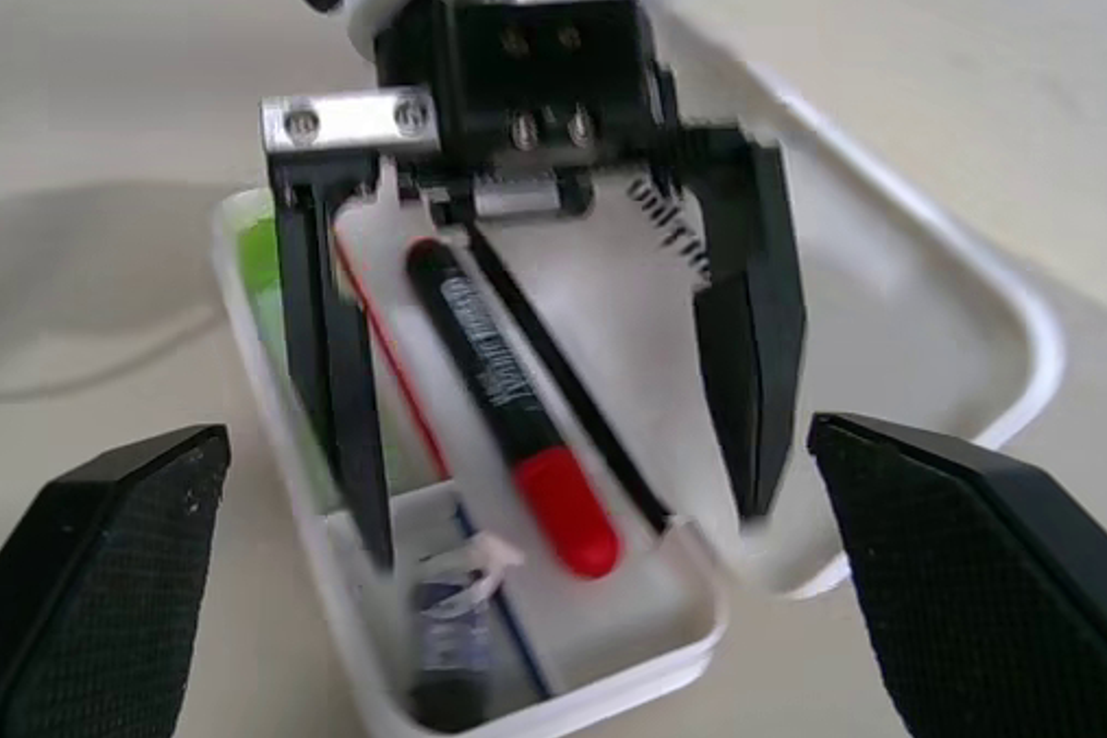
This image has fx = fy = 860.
What's the actual width across the red marker at column 551, row 483 in cm? Return JSON.
Answer:
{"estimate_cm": 1.6}
How far off is the red marker at column 551, row 483 from whoever took this picture in cm? Return JSON.
Answer:
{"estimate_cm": 22.9}
